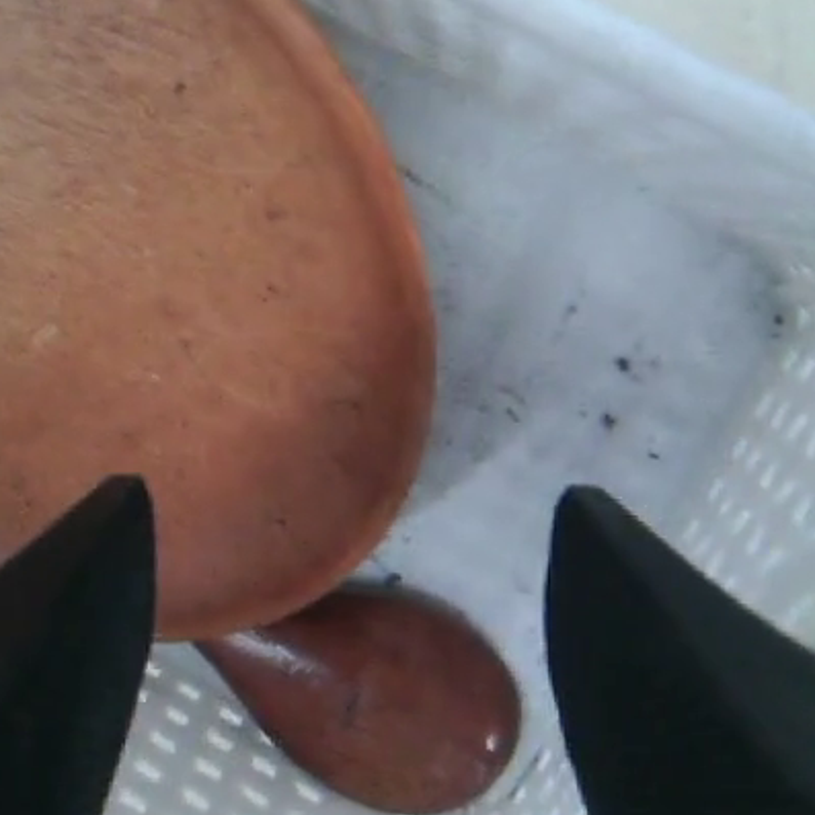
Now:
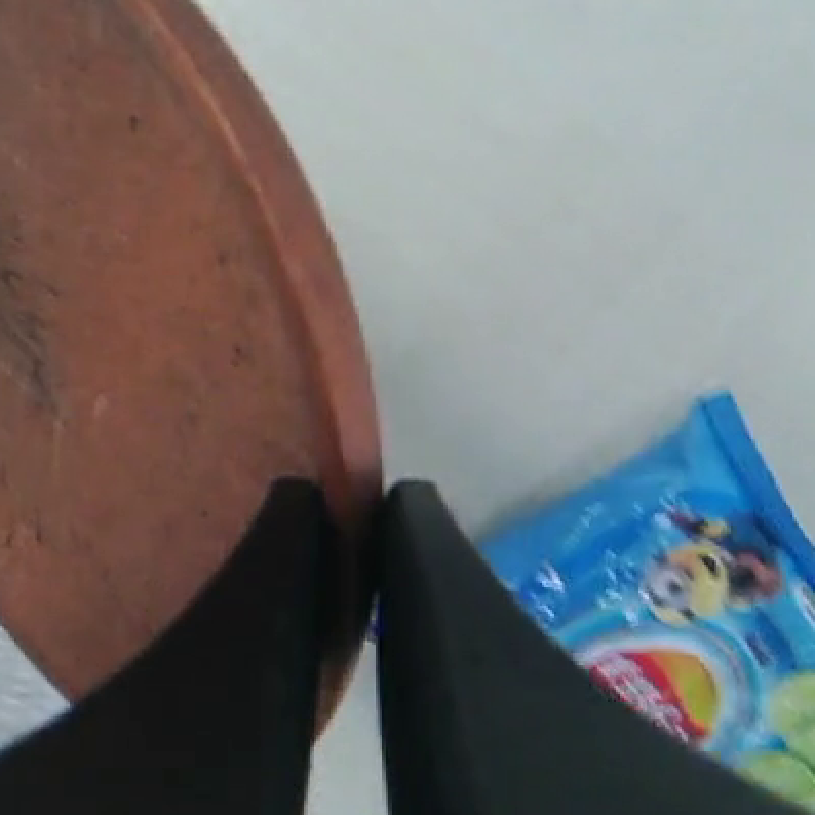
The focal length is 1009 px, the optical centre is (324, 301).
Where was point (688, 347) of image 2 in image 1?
out of view
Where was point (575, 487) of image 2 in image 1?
out of view
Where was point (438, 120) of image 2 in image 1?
out of view
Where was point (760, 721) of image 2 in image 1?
out of view
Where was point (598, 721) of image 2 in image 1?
on the gripper
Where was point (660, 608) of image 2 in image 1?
out of view
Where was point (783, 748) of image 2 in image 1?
out of view
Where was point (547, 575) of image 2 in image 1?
out of view
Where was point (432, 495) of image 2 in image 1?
on the gripper
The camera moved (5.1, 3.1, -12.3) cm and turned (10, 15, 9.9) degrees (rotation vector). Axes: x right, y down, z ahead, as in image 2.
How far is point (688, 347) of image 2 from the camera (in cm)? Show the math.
In image 1: out of view, so can't triangulate
Depth by eye ≈ 32.5 cm
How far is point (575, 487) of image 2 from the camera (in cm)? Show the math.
In image 1: out of view, so can't triangulate
Depth by eye ≈ 32.5 cm
